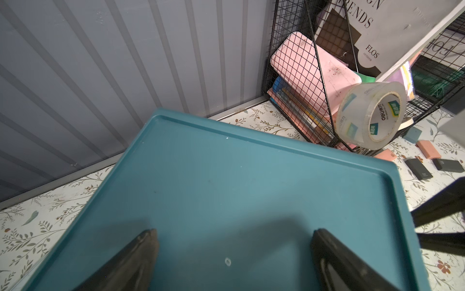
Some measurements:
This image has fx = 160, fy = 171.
Query: Judging by the image, how wide do you think the tape roll located at (372, 108) is?
Result: 11.6 centimeters
Query: How far into the scene is the tape roll located at (372, 108), counting from the camera?
Result: 25.8 centimeters
